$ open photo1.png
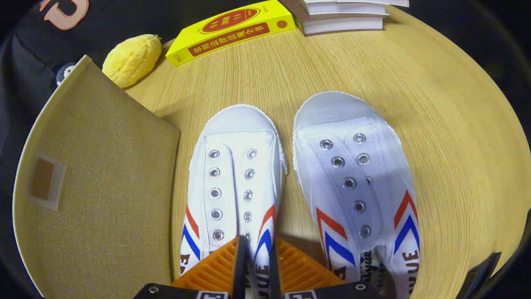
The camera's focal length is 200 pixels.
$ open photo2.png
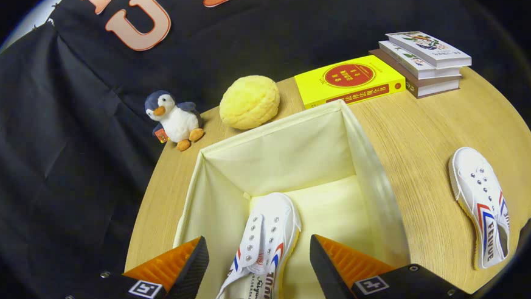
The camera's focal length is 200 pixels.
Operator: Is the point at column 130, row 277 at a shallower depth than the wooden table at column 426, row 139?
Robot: yes
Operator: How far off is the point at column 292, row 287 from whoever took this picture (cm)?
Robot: 20.7 cm
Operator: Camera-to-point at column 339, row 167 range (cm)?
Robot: 27.1 cm
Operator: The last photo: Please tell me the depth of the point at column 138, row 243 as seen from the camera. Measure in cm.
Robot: 41.3 cm
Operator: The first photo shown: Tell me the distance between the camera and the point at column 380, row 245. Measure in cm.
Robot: 9.7 cm
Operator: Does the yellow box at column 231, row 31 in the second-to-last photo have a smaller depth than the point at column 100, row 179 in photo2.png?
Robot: yes
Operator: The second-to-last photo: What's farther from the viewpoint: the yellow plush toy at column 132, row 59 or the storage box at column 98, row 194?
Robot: the yellow plush toy
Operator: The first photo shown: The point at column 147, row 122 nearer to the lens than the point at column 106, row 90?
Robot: no
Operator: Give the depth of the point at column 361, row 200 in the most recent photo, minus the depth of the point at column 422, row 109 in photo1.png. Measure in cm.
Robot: 7.9 cm
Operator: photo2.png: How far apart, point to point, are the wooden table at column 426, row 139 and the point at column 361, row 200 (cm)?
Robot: 18.9 cm
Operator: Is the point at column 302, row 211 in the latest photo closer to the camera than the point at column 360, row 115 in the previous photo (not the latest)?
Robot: no
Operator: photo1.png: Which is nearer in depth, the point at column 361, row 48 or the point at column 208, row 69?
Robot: the point at column 361, row 48
